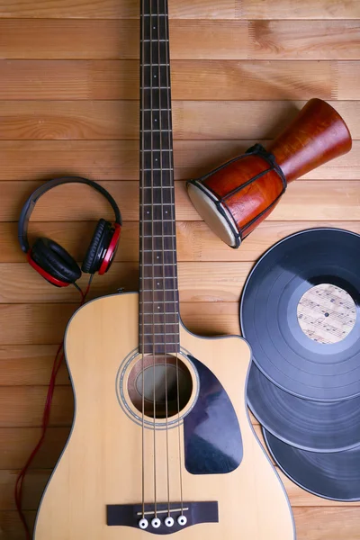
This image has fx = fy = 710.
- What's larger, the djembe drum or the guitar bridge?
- The djembe drum
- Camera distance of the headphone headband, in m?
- 1.3 m
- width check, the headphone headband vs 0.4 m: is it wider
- No
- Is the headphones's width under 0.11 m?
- No
